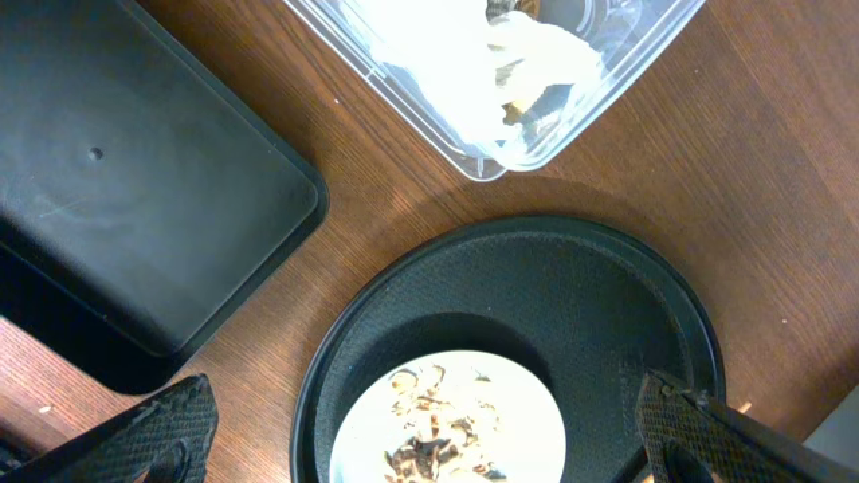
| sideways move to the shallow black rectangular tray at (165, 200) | Left by 18 cm |
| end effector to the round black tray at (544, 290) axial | 23 cm |
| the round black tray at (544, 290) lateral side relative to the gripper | Right |
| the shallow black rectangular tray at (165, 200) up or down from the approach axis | Down |
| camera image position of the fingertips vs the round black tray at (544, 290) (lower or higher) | Lower |
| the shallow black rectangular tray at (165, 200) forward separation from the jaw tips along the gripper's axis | 20 cm |
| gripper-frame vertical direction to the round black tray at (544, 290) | Down |
